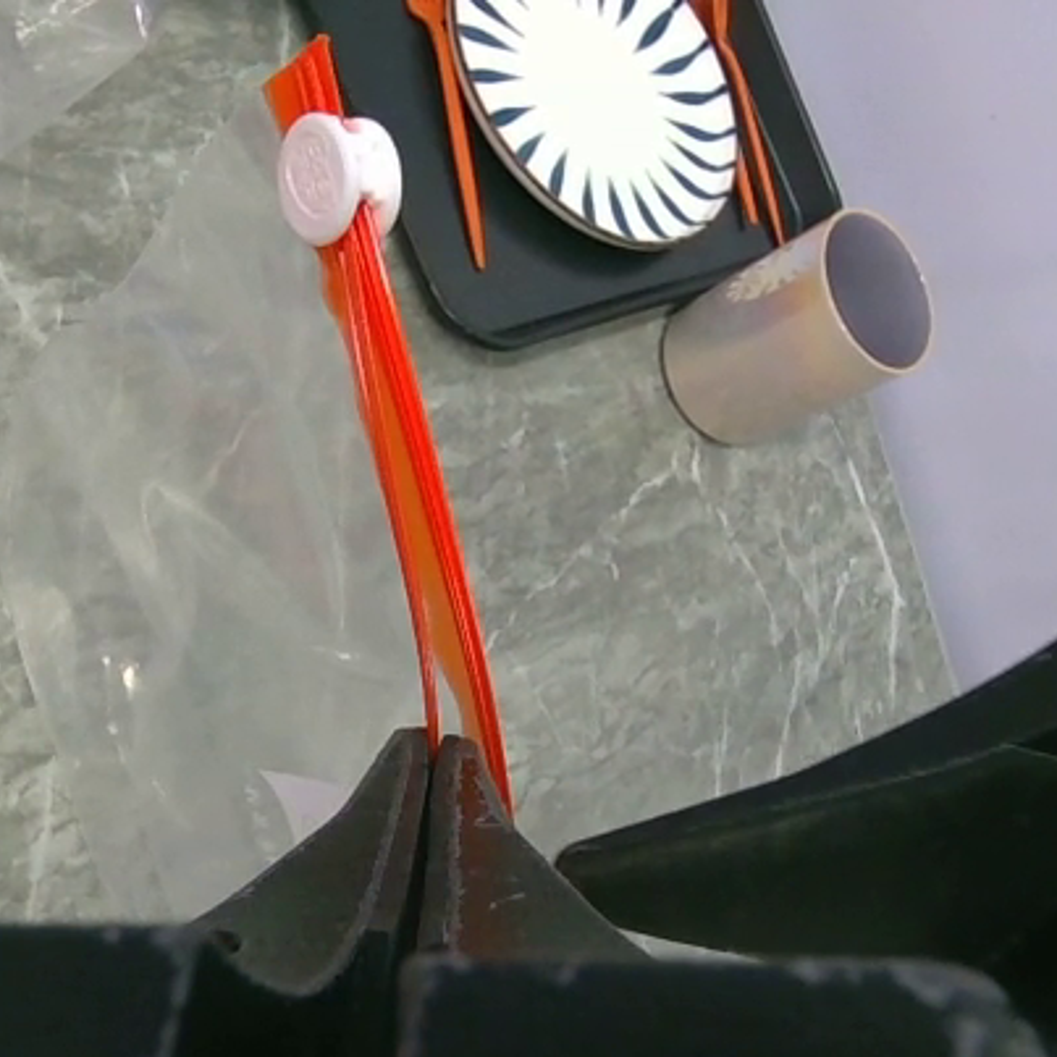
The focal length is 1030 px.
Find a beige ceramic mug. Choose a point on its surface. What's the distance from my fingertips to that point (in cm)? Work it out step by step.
Where the fingertips would meet: pixel (440, 758), depth ≈ 14.9 cm
Beige ceramic mug: pixel (827, 316), depth ≈ 48.1 cm
Forward = object depth − fingertip depth = 48.1 − 14.9 = 33.2 cm
Right of the fingertips ≈ 16.9 cm
Down from the fingertips ≈ -16.8 cm
Straight-line distance = √(forward² + right² + down²) = √(33.2² + 16.9² + (-16.8)²) = 40.9 cm
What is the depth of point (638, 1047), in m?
0.032
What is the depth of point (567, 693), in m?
0.503
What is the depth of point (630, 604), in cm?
53.4
